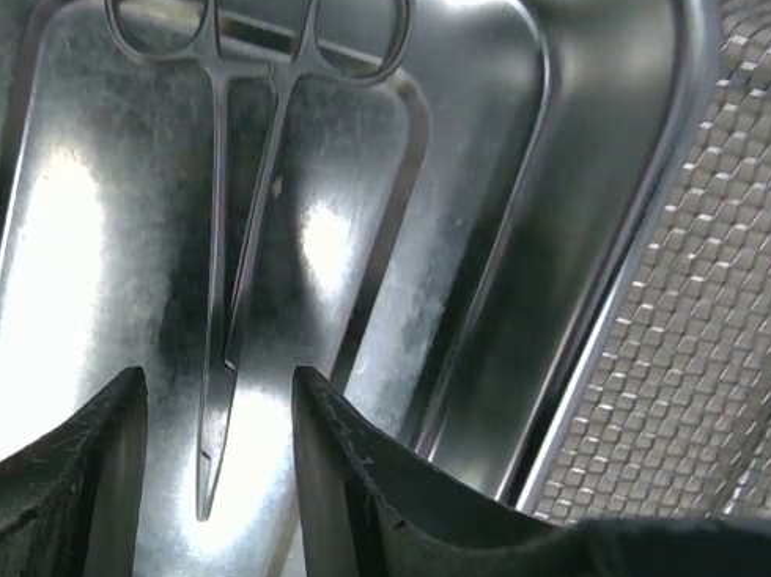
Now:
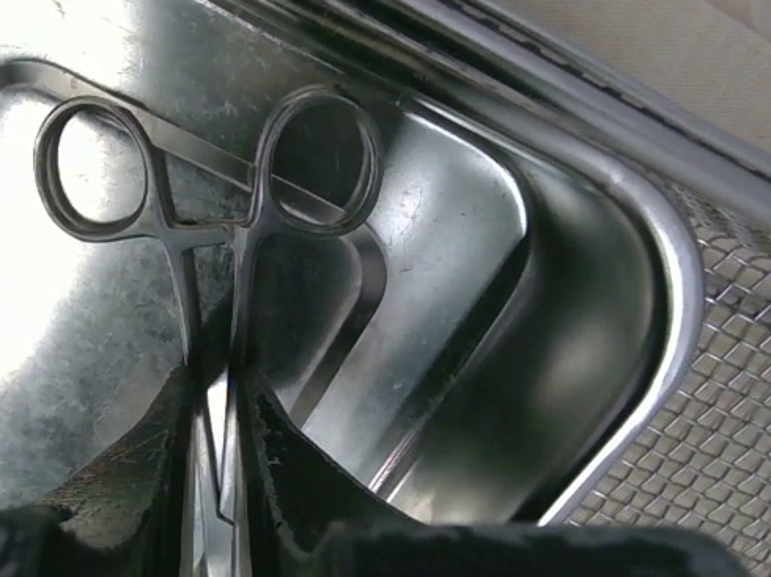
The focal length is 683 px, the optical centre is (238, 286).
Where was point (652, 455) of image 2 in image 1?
[674, 235]
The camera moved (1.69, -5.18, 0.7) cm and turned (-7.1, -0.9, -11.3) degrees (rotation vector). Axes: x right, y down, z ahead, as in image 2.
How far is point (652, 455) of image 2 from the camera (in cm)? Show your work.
In image 1: (674, 235)
Lens distortion: small
Without the rotation = (674, 235) rotated by (7.1, 0.9, 11.3) degrees = (703, 238)
Parallax in y = 238 − 455 = -217 px
Pixels from centre = 238 − 286 = -48 px
Depth = (focal length × move down − pixels from centre × move ahead) ÷ parallax = (683 × (-5.18) − (-48) × 0.7) ÷ (-217) = (-3537.94 − (-33.6)) ÷ (-217) = -3504.34 ÷ (-217) = 16.1 cm
